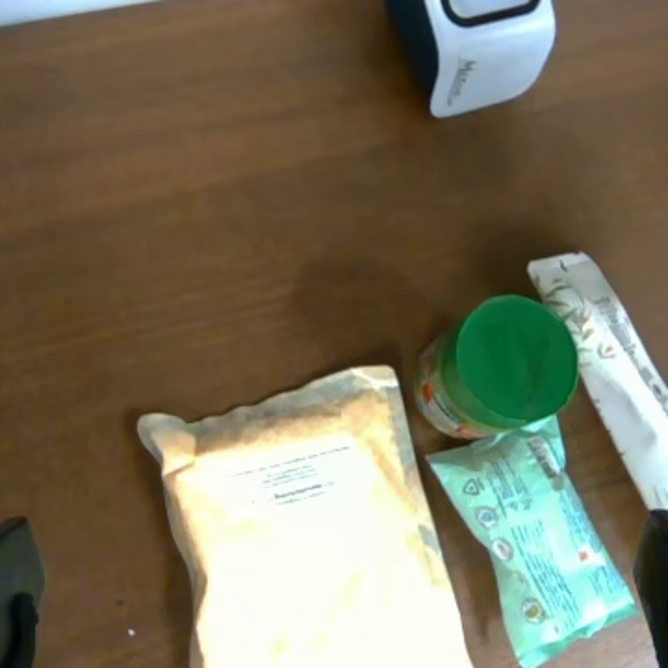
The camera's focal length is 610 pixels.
Input: Looking at the fingertips, which is closer: the packet at pixel (x=297, y=507) or the teal pouch?
(A) the teal pouch
(B) the packet
Output: (B)
